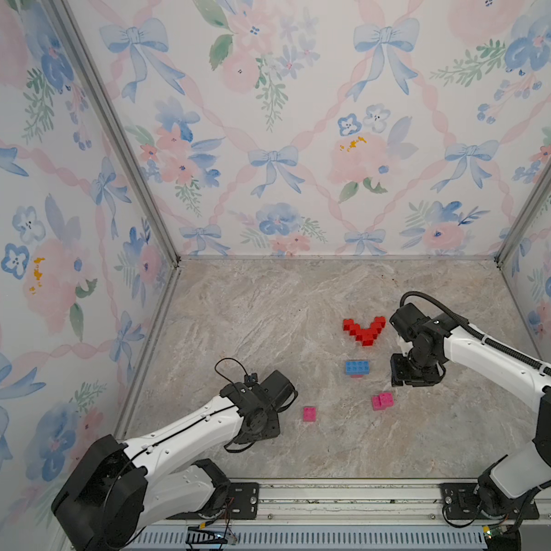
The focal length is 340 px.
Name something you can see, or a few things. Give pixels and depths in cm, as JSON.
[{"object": "red 2x4 lego brick", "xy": [362, 334], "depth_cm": 100.9}]
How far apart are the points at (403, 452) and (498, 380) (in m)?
0.391
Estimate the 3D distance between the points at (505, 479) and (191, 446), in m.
0.552
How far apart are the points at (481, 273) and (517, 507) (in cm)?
71.4
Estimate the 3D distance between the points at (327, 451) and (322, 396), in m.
0.137
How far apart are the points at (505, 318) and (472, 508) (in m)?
0.572
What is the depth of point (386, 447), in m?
0.833
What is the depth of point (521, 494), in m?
0.618
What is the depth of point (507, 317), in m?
1.078
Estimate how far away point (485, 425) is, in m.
0.868
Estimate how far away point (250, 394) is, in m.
0.633
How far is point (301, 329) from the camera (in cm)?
104.4
